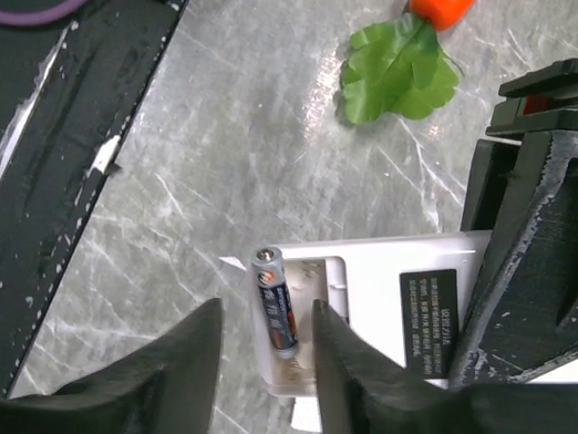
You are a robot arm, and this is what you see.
[request] distance left right from fingers to the battery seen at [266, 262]?
[reply] Right 1 millimetre
[request] I'd like the distance from the camera to the battery.
[reply] Around 134 millimetres
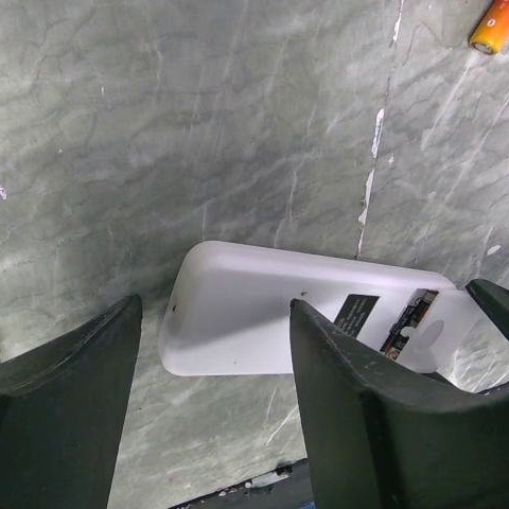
[request] distance left right from fingers to the battery seen at [505, 15]?
[reply] Right 93 millimetres
[request] I'd like the distance from the camera to the battery seen at [505, 15].
[reply] Around 132 millimetres
